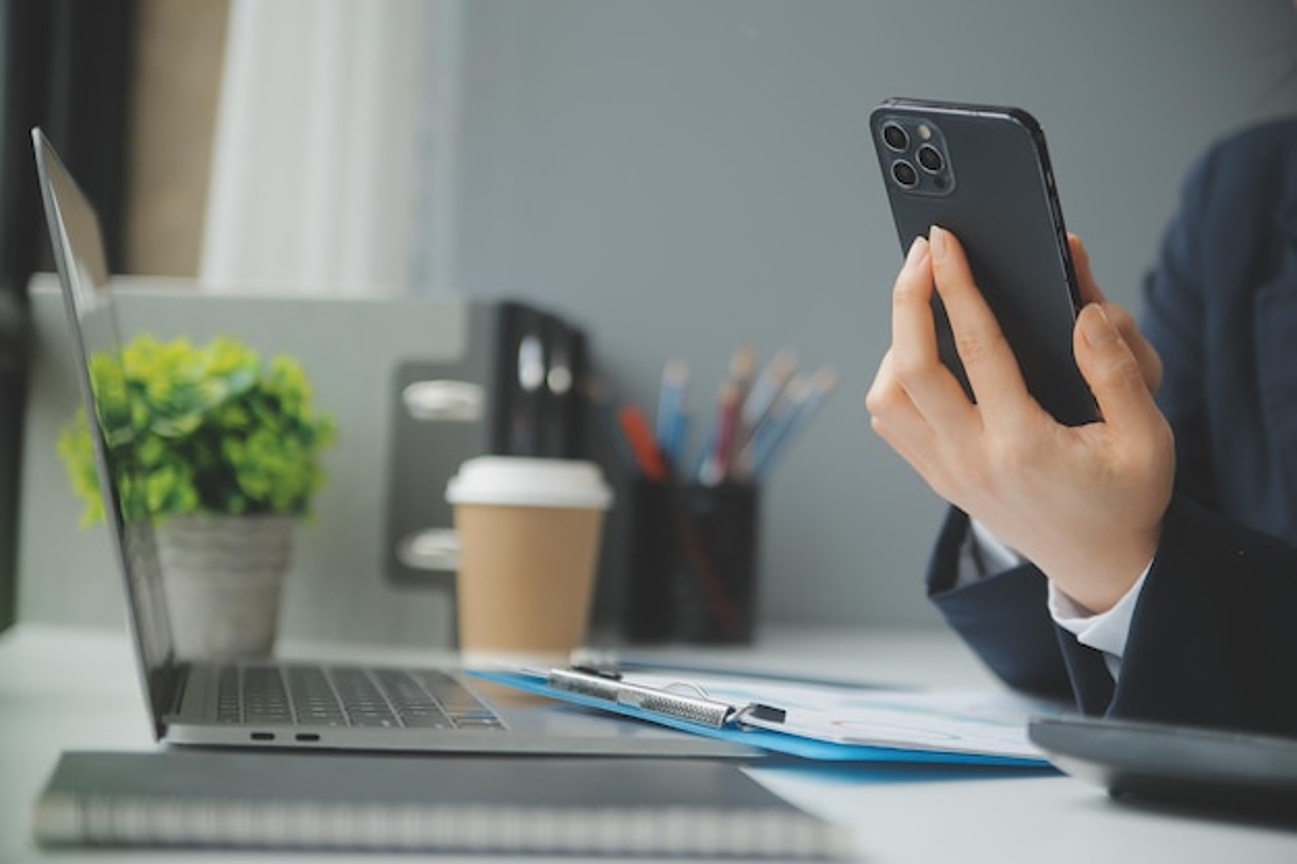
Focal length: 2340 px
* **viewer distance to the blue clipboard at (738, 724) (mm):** 820
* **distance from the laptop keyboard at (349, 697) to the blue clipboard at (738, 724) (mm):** 157
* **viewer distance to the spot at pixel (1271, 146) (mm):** 1238
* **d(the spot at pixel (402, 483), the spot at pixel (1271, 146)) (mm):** 500
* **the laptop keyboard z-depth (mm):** 882
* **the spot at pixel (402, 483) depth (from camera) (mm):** 1281
